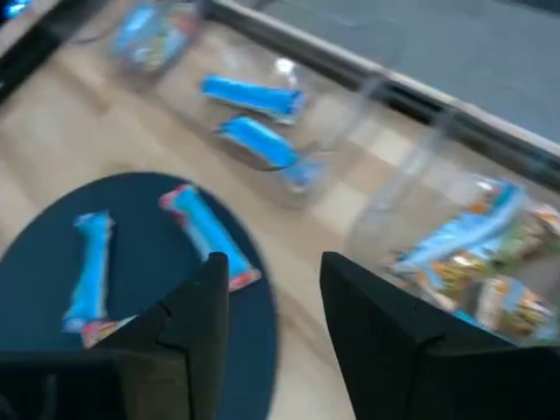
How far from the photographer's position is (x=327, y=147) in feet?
1.326

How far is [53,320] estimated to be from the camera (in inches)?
15.63

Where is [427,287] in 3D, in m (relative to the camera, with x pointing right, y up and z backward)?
(0.110, -0.058, -0.297)

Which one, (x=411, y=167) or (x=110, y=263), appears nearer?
(x=411, y=167)

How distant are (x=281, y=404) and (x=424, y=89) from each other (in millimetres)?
323

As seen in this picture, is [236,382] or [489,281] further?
[236,382]

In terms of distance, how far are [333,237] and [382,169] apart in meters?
0.083

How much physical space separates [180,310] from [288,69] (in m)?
0.434

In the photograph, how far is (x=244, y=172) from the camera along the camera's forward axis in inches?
16.39

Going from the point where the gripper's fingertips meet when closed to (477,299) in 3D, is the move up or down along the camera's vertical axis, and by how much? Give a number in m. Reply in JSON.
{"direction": "down", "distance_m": 0.047}

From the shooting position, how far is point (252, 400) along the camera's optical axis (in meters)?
0.319

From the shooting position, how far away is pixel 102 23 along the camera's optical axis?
0.597 metres

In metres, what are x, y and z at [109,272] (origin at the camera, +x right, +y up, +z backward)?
(-0.188, -0.069, -0.404)

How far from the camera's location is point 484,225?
308 millimetres

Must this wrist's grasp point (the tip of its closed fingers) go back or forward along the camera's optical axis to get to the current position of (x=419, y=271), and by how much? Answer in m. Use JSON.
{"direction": "forward", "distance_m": 0.194}

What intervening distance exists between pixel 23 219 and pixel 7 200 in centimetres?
5.3

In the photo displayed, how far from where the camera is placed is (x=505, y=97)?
1.247 feet

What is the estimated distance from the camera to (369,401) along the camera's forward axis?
0.079 meters

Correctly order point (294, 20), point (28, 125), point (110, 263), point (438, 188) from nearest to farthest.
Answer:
point (438, 188)
point (110, 263)
point (294, 20)
point (28, 125)

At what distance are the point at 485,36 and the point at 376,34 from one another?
0.367ft

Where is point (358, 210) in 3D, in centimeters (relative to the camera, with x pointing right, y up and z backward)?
(7.4, 0.0, -37.0)

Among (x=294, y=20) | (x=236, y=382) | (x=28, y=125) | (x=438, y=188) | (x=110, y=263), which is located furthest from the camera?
(x=28, y=125)

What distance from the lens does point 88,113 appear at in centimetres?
51.9

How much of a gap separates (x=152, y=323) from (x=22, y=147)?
595 millimetres

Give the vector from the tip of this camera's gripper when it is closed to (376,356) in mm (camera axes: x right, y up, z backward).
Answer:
(18, -11, 34)

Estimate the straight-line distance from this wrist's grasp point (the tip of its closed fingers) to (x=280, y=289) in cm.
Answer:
25.3

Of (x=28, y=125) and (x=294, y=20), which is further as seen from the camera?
(x=28, y=125)
